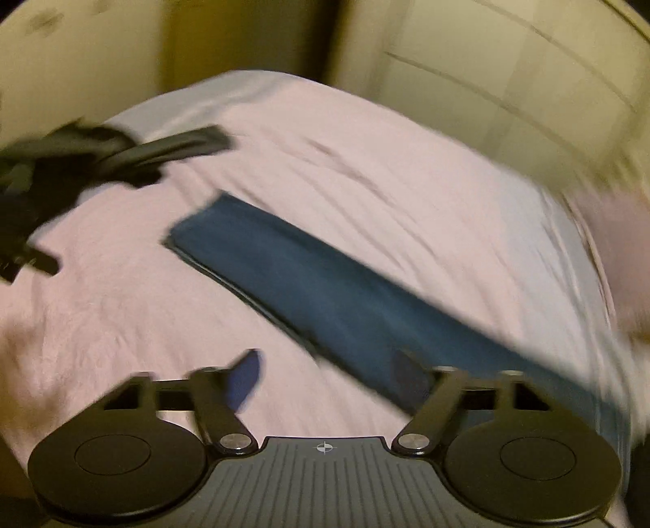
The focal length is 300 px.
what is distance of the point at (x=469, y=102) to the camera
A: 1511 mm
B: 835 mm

A

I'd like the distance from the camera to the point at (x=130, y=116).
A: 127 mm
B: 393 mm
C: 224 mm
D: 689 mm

D

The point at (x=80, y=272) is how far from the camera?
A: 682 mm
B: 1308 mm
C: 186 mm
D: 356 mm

D

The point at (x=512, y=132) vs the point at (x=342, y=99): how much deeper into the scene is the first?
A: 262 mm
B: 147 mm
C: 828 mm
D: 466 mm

D

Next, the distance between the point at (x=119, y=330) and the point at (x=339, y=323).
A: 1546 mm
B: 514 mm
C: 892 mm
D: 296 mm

D

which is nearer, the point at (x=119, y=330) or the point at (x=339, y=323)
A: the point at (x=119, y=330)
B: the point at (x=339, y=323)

A

